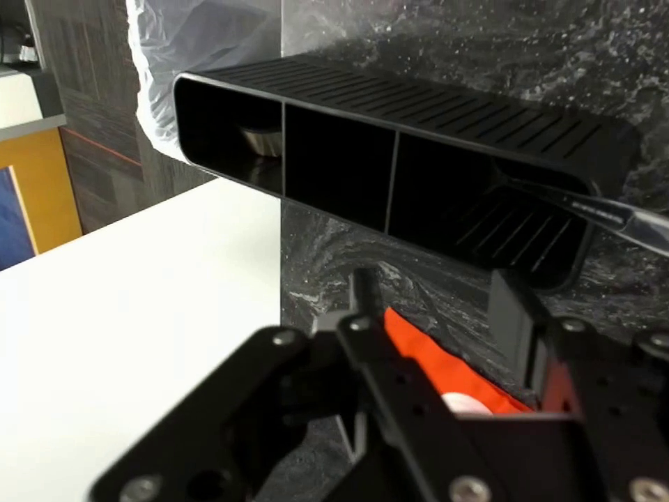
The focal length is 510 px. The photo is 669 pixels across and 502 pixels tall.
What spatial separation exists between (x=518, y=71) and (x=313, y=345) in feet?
0.826

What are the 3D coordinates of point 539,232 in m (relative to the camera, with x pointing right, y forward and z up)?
(0.115, 0.285, 0.010)

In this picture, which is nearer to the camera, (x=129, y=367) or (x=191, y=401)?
(x=191, y=401)

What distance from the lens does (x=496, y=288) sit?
0.539ft

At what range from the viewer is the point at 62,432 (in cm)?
65.9

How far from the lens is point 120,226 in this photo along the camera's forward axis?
1062mm

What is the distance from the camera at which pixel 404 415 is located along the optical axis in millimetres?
87

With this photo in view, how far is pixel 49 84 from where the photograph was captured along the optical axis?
2.489 m

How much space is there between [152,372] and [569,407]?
731 millimetres

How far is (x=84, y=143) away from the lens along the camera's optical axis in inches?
100.59

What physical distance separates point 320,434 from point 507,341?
0.507 m

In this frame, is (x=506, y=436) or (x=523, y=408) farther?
(x=523, y=408)

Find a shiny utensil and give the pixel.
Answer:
(665, 233)

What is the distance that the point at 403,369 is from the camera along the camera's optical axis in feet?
0.330

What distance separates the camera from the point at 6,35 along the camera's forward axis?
241.8 cm

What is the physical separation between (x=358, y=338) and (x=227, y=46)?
33.24 inches

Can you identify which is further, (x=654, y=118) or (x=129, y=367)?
(x=129, y=367)

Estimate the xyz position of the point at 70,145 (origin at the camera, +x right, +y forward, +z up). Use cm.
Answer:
(-135.0, 264.7, 54.1)
